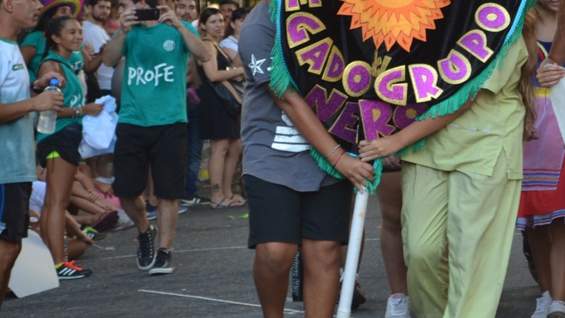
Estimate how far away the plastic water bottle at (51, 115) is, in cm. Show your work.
Edge pixels: (52, 78), (45, 135)
True size: about 29.4 cm
Size in pixels = sqrt((52 - 45)^2 + (135 - 78)^2) = 57 px
Focal length: about 1390 px
Distance from the camera = focal length * true size / size in pixels = 1390 * 29.4 / 57 = 716.9 cm
